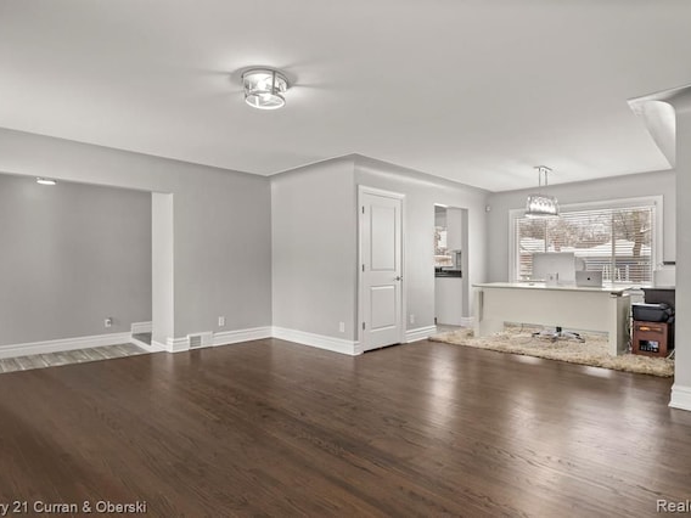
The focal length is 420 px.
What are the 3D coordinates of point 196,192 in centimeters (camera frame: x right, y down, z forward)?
(-195, -87, 555)

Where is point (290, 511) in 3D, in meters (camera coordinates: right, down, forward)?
(-0.25, 1.15, 1.94)

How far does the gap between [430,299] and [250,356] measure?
2.87 m

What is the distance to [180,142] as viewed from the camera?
4.47 metres

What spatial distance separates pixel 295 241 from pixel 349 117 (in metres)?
2.65

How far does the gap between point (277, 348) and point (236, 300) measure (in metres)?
0.96

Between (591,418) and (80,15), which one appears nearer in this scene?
(80,15)

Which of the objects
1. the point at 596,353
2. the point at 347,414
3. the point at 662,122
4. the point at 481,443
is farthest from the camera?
the point at 596,353

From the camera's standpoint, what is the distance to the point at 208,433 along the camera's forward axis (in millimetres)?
2821

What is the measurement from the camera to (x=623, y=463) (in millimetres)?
2380

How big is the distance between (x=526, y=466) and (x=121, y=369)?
13.2ft

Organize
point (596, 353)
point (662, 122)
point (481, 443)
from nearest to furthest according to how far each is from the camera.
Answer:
1. point (481, 443)
2. point (662, 122)
3. point (596, 353)

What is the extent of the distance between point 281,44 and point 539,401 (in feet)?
10.7

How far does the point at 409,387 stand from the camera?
3.86 meters

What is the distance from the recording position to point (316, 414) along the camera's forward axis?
3.17m

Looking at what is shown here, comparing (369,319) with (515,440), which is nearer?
(515,440)

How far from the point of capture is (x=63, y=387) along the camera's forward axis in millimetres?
3881

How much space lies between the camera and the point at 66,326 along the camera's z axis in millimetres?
5540

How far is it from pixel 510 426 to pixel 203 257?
165 inches

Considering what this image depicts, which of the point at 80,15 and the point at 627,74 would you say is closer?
the point at 80,15

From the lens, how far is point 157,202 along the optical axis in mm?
5563

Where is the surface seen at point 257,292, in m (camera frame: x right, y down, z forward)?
(-1.29, 0.49, 6.21)

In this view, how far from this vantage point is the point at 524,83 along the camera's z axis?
2.97 meters
